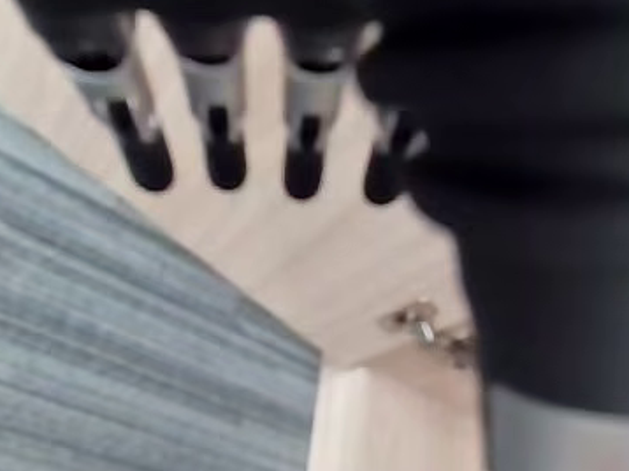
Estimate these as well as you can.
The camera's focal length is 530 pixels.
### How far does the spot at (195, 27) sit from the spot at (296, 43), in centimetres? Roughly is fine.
2 cm

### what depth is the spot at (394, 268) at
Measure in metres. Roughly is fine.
0.41 m

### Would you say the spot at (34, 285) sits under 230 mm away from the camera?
no

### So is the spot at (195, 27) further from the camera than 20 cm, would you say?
no

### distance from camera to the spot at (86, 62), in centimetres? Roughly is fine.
10 cm

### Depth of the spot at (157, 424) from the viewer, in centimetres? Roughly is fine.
43 cm

